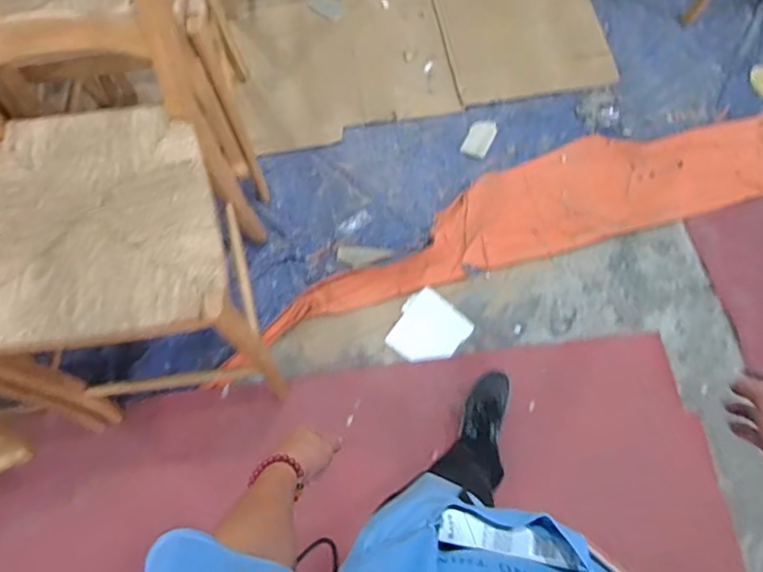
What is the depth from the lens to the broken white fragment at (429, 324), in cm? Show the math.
Edge pixels: (450, 303), (404, 359)
Real size across the view: about 19.5 cm
Apparent size = sqrt((450 - 404)^2 + (359 - 303)^2) = 72 px
Focal length: about 540 px
Depth = focal length * real size / apparent size = 540 * 19.5 / 72 = 146.2 cm
